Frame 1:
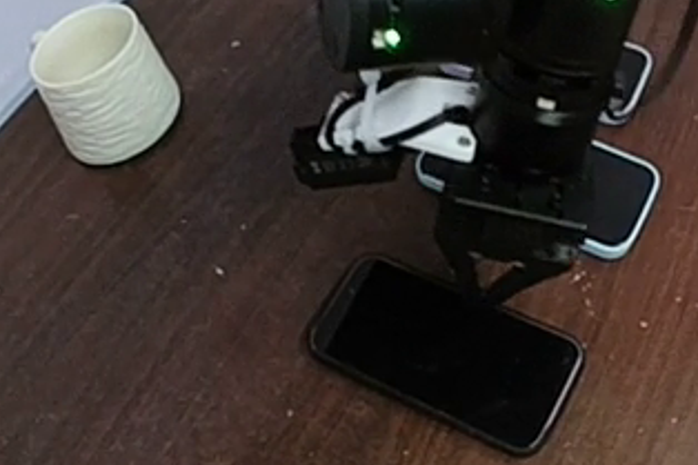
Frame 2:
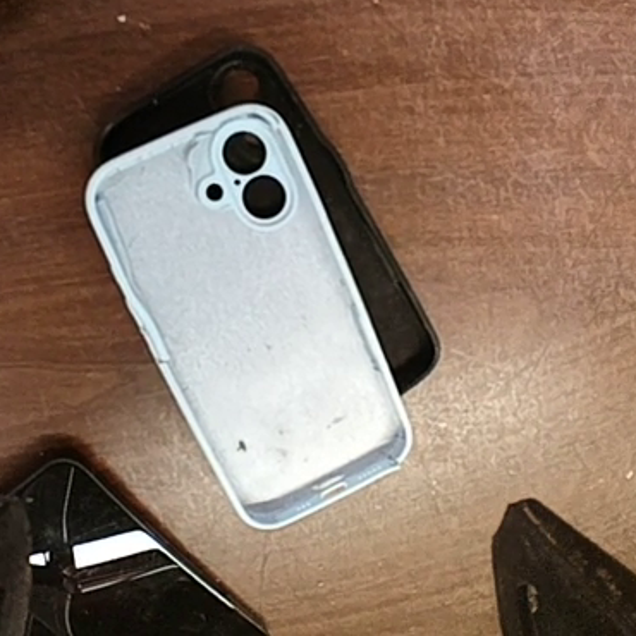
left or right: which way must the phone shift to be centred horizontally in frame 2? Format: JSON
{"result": "right"}
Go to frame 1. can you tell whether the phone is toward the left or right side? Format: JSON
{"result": "right"}
